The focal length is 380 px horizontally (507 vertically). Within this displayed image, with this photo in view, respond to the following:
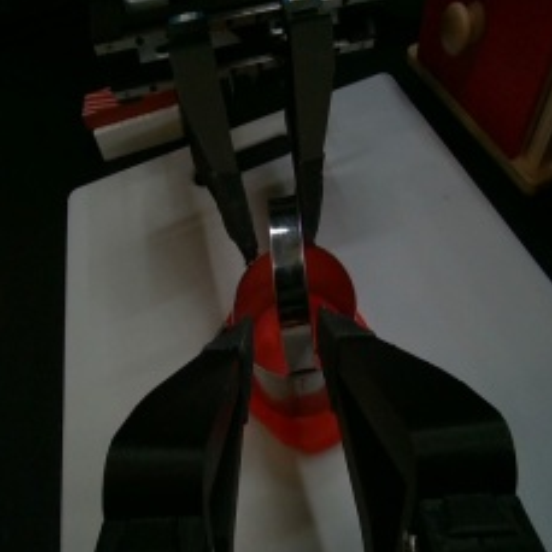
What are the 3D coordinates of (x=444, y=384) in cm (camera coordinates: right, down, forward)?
(3.8, 1.8, 8.5)

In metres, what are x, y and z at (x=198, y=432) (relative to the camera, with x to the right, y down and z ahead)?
(-0.015, 0.023, 0.074)

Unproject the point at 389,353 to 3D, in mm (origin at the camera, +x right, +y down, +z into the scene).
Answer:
(31, 16, 103)

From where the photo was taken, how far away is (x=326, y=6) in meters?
0.181

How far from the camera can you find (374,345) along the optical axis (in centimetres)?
10.8

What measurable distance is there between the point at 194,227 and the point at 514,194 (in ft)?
0.723

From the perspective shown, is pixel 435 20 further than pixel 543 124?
Yes

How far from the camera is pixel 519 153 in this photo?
9.99 inches

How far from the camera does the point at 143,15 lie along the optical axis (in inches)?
6.57

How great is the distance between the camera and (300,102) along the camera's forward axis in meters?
0.180

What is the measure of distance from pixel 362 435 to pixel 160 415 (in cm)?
6.2

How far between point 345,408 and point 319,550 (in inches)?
2.88

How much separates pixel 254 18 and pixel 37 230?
0.725 ft

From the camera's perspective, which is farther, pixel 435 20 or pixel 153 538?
pixel 435 20

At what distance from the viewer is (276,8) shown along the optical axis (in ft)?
0.579

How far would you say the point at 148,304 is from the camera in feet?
0.791

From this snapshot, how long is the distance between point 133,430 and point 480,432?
68 millimetres

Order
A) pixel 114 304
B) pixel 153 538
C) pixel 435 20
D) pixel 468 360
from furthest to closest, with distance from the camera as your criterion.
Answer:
pixel 435 20 → pixel 114 304 → pixel 468 360 → pixel 153 538

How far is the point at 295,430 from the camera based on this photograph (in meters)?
0.184

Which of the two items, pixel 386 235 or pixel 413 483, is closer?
pixel 413 483

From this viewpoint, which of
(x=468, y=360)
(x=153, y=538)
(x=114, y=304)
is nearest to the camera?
(x=153, y=538)

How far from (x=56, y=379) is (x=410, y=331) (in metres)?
0.209

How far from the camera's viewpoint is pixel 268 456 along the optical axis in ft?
0.608
